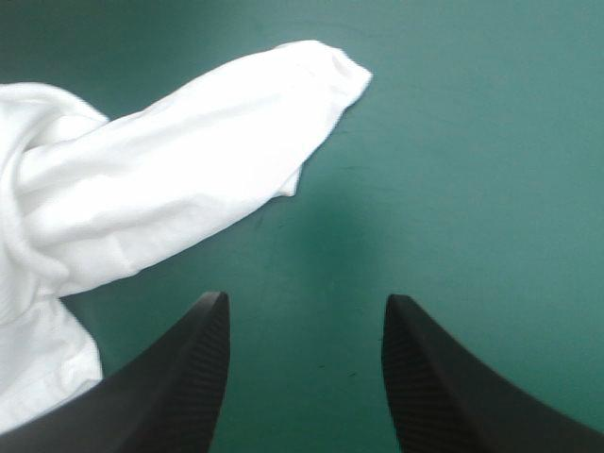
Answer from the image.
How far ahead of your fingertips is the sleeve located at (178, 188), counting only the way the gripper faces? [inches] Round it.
6 inches
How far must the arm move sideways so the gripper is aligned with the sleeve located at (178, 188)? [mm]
Left: 75 millimetres
